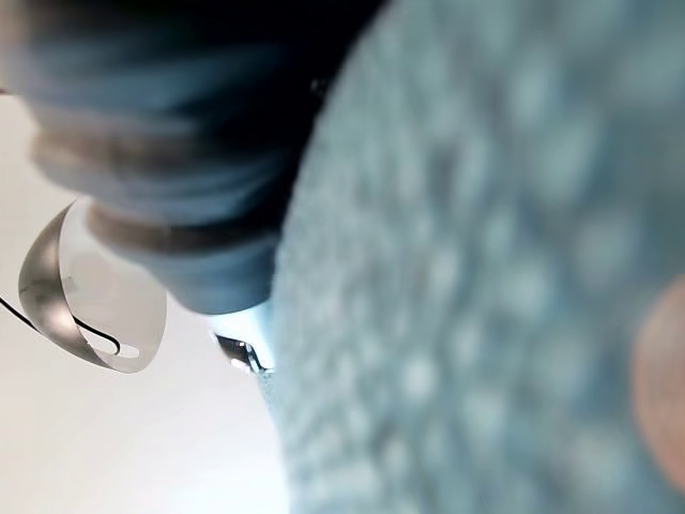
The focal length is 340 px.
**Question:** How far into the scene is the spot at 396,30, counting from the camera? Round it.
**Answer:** 4 centimeters

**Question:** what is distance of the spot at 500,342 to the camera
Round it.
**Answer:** 6 centimeters

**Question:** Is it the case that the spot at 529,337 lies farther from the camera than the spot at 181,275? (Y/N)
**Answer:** N

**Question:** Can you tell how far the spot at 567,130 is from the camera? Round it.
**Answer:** 8 centimeters

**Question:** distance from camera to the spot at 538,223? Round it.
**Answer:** 8 centimeters

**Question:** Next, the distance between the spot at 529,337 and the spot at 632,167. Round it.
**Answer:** 5 centimeters

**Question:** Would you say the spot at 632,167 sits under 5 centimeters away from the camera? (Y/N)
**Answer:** N

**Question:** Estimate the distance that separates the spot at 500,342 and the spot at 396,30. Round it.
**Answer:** 5 centimeters

